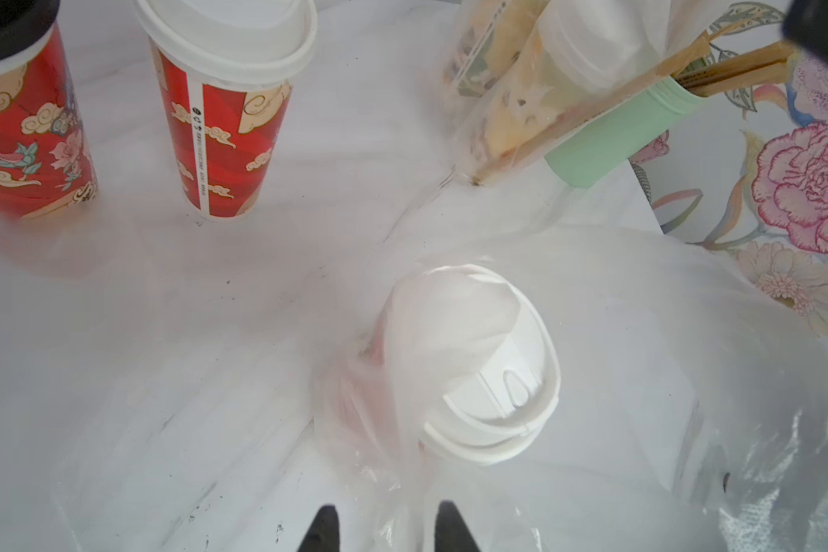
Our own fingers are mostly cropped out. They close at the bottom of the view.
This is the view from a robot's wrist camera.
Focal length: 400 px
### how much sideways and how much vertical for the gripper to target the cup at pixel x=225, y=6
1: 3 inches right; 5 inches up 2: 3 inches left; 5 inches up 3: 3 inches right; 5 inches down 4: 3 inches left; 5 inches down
2

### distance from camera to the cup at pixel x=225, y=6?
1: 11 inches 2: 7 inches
2

